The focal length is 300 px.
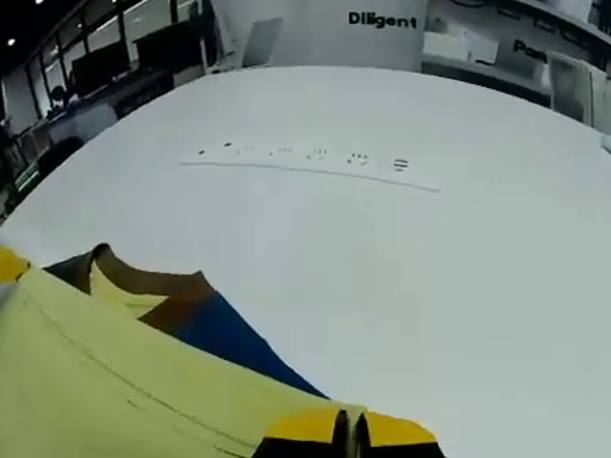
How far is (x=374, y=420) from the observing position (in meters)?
0.086

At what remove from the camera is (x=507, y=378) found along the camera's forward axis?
0.359ft

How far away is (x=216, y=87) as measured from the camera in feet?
2.187

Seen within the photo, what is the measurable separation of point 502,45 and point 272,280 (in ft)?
8.266

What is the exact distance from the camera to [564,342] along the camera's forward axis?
11.6 cm

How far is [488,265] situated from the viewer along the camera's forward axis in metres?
0.169

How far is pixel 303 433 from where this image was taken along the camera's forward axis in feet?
0.262

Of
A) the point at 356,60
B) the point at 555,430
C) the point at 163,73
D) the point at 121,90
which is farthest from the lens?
the point at 356,60

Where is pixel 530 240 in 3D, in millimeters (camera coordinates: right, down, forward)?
(175, 2, 184)

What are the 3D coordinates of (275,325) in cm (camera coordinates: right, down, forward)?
(-1.7, 5.1, 15.2)

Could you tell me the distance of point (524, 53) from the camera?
1519 millimetres

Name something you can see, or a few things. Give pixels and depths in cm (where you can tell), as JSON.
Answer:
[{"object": "shirt", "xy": [103, 416]}, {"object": "thin printed strip", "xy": [313, 161], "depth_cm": 28.7}, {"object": "collar", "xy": [152, 290], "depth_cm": 17.3}, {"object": "blue sleeve", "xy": [229, 339], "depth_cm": 14.2}]

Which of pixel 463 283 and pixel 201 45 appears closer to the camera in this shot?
pixel 463 283

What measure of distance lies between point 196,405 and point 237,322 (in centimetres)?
5.0

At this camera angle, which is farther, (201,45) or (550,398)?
(201,45)

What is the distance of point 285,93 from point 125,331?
19.35 inches

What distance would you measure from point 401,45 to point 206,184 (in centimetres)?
230.9

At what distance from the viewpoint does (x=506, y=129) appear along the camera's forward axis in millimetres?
372
